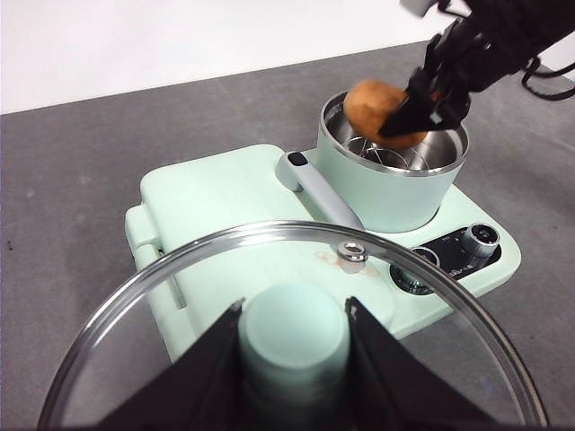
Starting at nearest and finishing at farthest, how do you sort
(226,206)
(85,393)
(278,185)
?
(85,393), (226,206), (278,185)

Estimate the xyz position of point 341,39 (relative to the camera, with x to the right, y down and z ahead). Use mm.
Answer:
(96, -358, 832)

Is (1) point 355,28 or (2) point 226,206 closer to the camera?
(2) point 226,206

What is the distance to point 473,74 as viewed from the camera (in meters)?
0.358

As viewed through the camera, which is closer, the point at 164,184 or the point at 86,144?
the point at 164,184

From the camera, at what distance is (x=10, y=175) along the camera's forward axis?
1.730 feet

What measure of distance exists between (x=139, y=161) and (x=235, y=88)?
246 mm

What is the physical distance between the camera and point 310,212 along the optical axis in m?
0.403

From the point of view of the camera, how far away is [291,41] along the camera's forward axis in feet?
2.555

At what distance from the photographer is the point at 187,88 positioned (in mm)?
715

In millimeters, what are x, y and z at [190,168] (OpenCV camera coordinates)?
(-111, -51, 439)

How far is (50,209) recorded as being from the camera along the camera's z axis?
49.5 cm

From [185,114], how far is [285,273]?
435mm

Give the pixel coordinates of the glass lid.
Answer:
[163,314]

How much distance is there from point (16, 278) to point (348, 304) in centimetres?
43.5

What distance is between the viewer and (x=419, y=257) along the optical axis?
0.585ft

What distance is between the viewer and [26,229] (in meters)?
0.470

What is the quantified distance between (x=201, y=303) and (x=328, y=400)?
180mm
